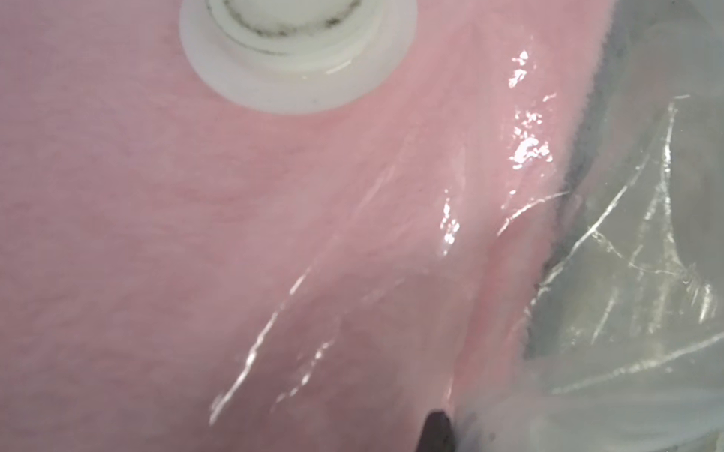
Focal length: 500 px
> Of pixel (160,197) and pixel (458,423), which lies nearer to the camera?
pixel (458,423)
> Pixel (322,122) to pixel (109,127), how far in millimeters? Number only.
46
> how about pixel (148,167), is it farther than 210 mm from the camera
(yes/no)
no
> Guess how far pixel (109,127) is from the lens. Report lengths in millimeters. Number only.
122
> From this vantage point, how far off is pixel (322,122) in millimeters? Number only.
128
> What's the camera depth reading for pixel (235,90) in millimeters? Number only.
126
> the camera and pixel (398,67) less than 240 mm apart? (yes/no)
yes
